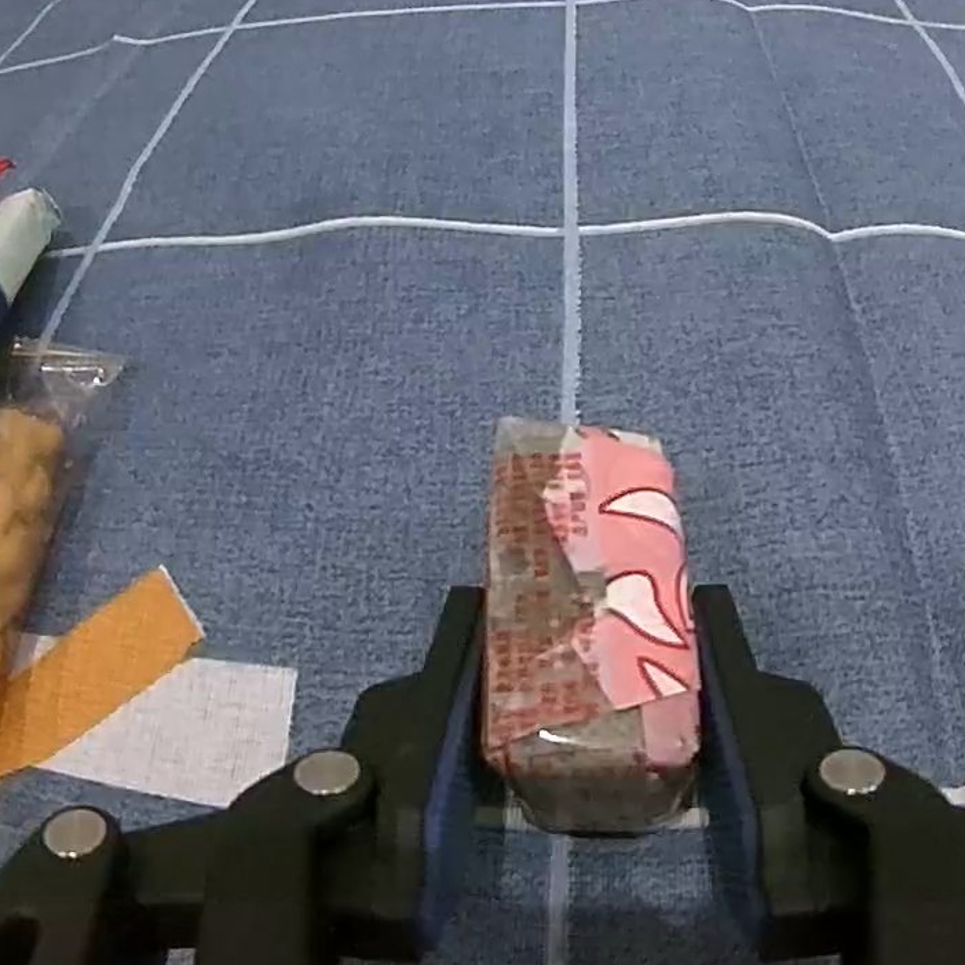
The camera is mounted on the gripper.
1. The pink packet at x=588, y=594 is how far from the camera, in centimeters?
10 centimeters.
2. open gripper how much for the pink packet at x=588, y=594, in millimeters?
25 millimeters.
